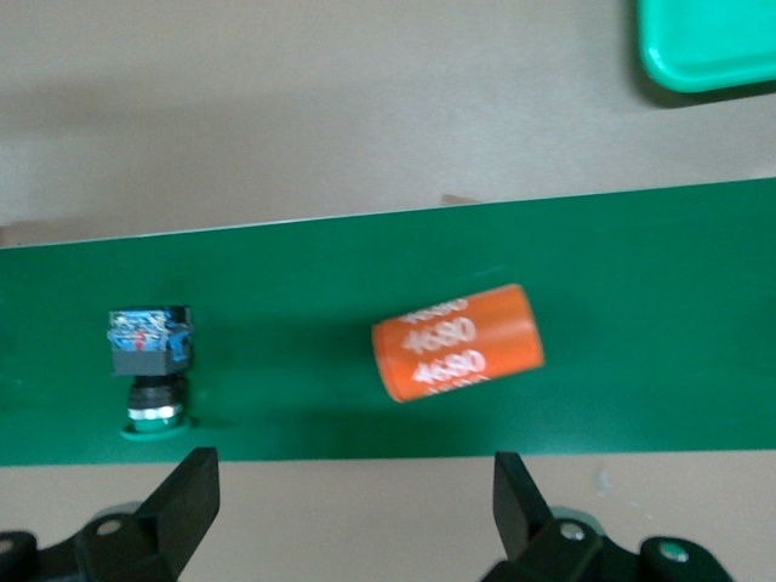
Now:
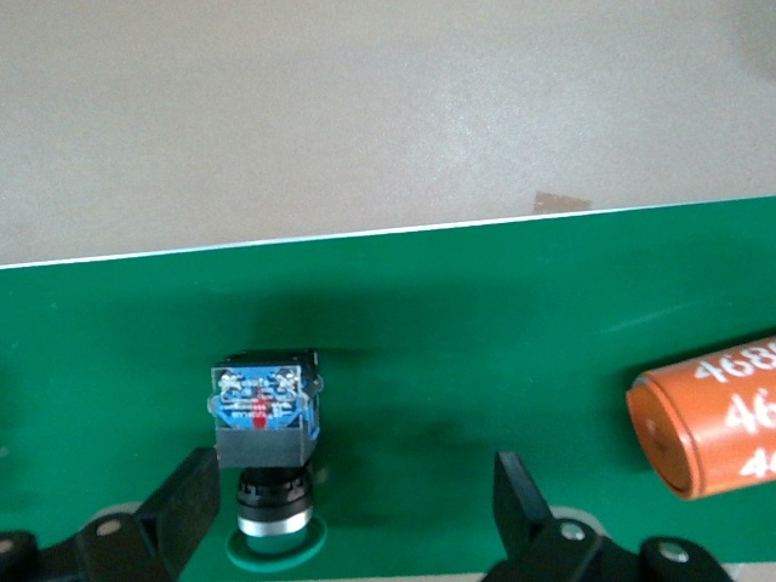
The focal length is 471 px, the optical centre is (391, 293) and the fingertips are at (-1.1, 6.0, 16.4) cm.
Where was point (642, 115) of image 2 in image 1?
[518, 138]
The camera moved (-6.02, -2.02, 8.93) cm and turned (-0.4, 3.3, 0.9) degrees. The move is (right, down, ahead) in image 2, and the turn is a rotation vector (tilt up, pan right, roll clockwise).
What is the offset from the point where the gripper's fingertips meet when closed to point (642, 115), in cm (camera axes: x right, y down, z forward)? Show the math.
Match in image 1: (518, 138)
Lens distortion: small
With the camera's turn undone = (518, 138) rotated by (0.4, -3.3, -0.9) degrees = (487, 135)
Parallax in x = 487 - 642 = -155 px
Pixels from centre = 487 - 391 = 96 px
Depth = (focal length × move right - pixels from centre × move ahead) / parallax = (471 × (-6.02) - 96 × 8.93) / (-155) = (-2835.42 - 857.28) / (-155) = -3692.7 / (-155) = 23.8 cm
Right of the camera ≈ 12.8 cm
Down from the camera ≈ -9.1 cm
Offset = (right, down, depth) - fingertips = (12.8, -9.1, 23.8) - (-1.1, 6.0, 16.4) = (13.9, -15.1, 7.4) cm
Is that point where the fingertips would close? no
